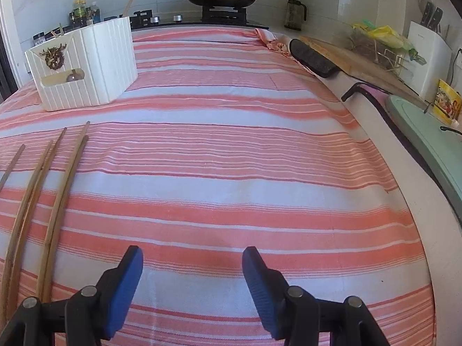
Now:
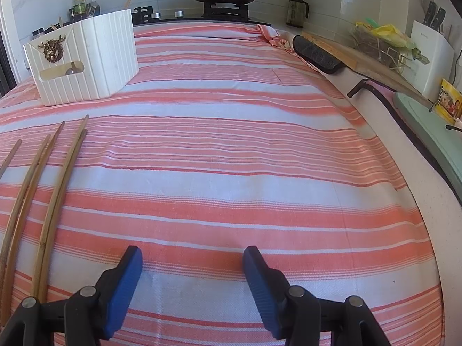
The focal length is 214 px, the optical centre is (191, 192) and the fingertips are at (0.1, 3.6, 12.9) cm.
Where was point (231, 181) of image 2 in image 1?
[223, 185]
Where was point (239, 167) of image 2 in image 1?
[232, 171]
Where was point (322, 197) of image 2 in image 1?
[310, 199]
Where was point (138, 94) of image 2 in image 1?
[137, 101]
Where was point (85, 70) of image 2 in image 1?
[85, 77]
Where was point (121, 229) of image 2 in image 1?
[120, 230]
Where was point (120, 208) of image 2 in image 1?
[120, 211]
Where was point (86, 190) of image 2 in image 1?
[87, 194]
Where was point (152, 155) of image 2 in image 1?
[150, 160]
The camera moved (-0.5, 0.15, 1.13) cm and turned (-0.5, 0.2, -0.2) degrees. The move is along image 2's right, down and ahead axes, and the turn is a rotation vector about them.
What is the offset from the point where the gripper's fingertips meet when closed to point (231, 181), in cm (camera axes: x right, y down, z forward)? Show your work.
Same point in image 1: (223, 185)
Lens distortion: small
With the camera's turn undone = (223, 185) rotated by (0.5, -0.2, 0.2) degrees = (222, 183)
Shift in x = 222 - 231 = -9 px, too small to triangulate
Depth ≈ 15.8 cm
Right of the camera = (x - centre x) * depth / focal length = (231 - 191) * 15.8 / 214 = 3.0 cm
Down from the camera = (y - centre y) * depth / focal length = (181 - 192) * 15.8 / 214 = -0.8 cm
Offset = (right, down, depth) - fingertips = (3.0, -0.8, 15.8) - (0.1, 3.6, 12.9) = (2.9, -4.4, 2.9) cm
Between the fingers? no
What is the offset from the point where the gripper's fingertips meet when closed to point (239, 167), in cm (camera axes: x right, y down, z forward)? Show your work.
Same point in image 1: (232, 171)
Lens distortion: small
With the camera's turn undone = (232, 171) rotated by (0.5, -0.2, 0.2) degrees = (231, 169)
Shift in x = 231 - 239 = -8 px, too small to triangulate
Depth ≈ 16.8 cm
Right of the camera = (x - centre x) * depth / focal length = (239 - 191) * 16.8 / 214 = 3.8 cm
Down from the camera = (y - centre y) * depth / focal length = (167 - 192) * 16.8 / 214 = -2.0 cm
Offset = (right, down, depth) - fingertips = (3.8, -2.0, 16.8) - (0.1, 3.6, 12.9) = (3.7, -5.6, 3.9) cm
Between the fingers? no
